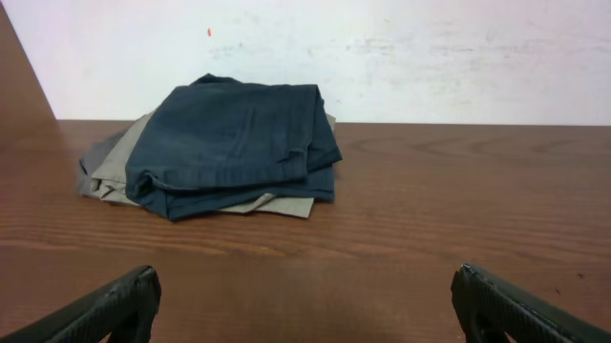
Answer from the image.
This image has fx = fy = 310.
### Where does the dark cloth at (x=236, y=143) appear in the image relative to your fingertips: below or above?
Above.

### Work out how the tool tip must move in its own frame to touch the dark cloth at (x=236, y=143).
Left 9.5 centimeters, then down 7.7 centimeters, then forward 31.7 centimeters.

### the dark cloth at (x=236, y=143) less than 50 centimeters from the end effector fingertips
Yes.

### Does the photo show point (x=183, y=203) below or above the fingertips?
Above.

